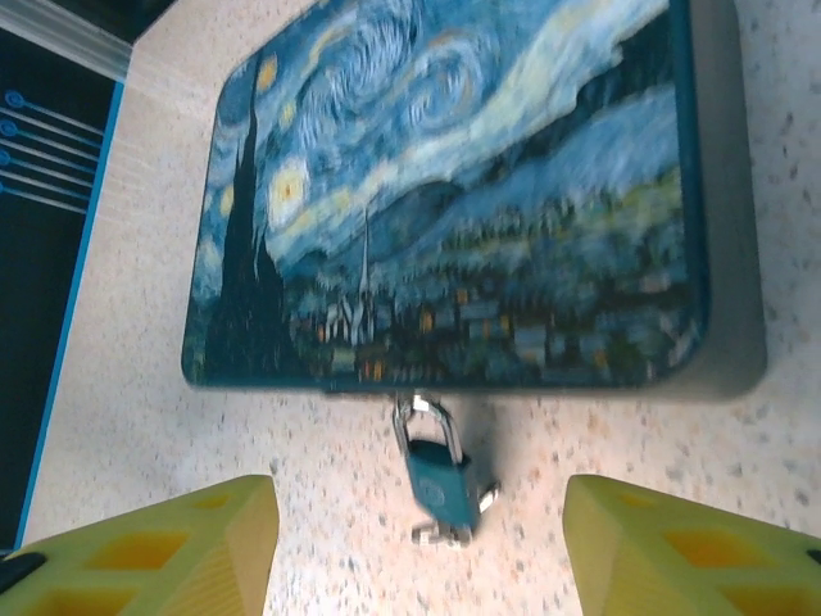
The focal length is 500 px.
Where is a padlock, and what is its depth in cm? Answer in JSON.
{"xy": [443, 474], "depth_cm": 15.6}
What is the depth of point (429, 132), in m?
0.12
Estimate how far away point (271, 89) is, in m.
0.17
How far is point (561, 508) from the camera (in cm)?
15.6
